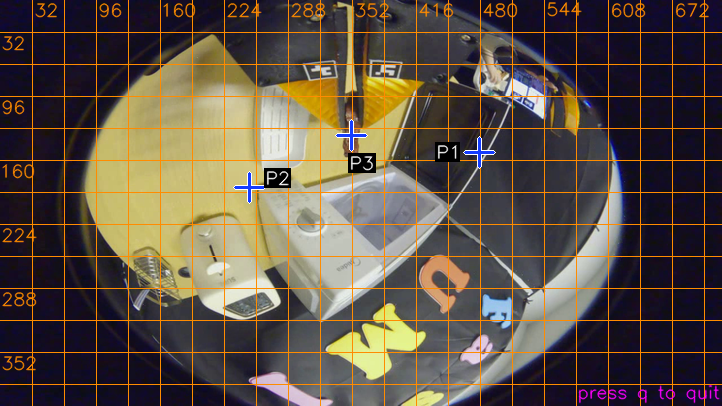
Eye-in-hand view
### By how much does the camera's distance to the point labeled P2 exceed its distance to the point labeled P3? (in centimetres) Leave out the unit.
13.9

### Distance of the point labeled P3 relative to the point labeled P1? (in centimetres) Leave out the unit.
33.8

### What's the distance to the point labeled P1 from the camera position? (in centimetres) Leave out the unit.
32.8

